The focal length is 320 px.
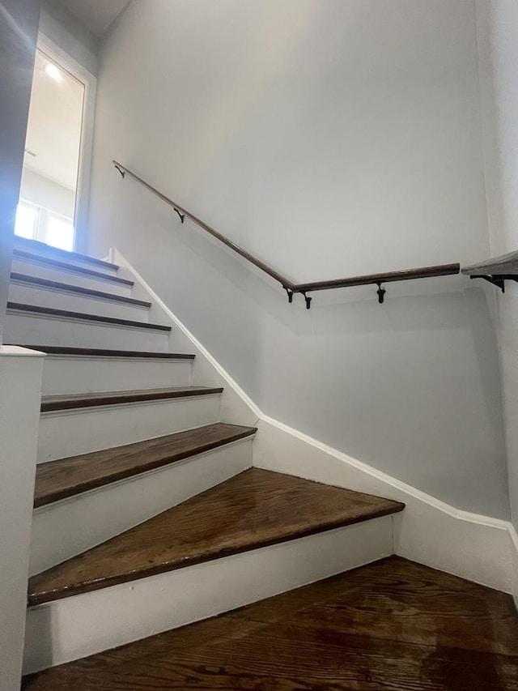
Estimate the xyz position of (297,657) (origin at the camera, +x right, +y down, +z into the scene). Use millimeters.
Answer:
(86, 700, 717)

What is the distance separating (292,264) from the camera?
153 cm

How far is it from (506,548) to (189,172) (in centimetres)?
235

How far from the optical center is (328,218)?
1.43 meters

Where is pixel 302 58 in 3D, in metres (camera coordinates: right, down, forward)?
(0.21, -1.40, 1.56)

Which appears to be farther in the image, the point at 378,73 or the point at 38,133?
the point at 38,133

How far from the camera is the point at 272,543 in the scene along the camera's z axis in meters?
0.91

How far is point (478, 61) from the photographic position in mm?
1094

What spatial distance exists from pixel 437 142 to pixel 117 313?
1788mm

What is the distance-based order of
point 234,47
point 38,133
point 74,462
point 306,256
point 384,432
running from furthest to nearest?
point 38,133, point 234,47, point 306,256, point 384,432, point 74,462

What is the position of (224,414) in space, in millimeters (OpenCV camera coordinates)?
(-178, 356, 1652)

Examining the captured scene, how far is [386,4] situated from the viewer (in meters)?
1.32

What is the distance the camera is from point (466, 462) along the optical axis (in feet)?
3.51

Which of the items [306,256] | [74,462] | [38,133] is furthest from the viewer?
[38,133]

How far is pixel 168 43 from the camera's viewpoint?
2.29 meters

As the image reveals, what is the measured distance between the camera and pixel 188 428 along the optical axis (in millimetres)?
1488

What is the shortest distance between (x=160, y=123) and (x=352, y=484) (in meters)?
2.59

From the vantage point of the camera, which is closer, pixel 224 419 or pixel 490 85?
pixel 490 85

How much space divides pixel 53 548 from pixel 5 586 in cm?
17

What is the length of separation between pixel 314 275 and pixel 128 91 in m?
2.47

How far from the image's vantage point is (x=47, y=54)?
269cm

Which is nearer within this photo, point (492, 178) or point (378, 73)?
point (492, 178)

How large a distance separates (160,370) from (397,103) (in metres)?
1.57
